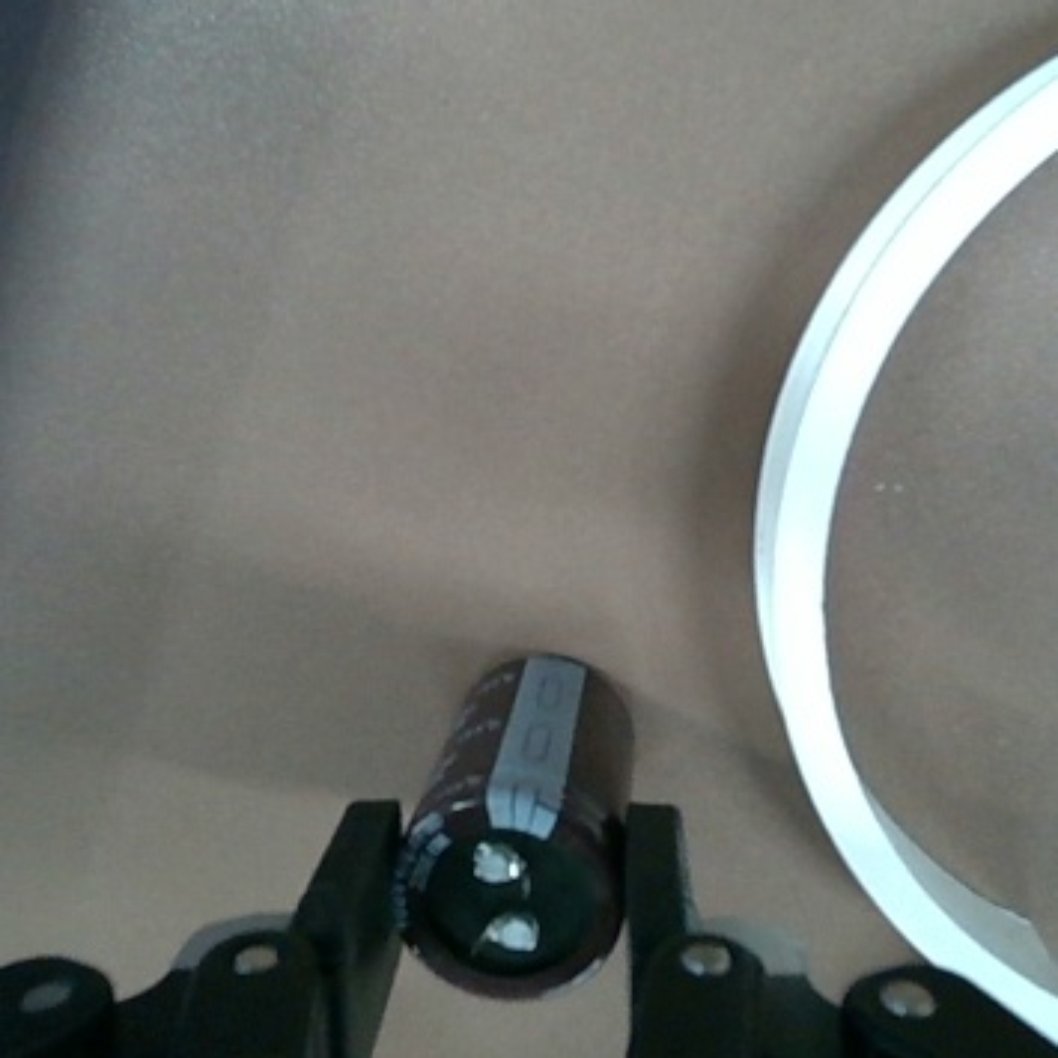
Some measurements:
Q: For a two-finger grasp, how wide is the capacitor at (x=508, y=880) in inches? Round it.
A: 1 inch
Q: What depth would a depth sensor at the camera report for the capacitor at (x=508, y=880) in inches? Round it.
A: 6 inches
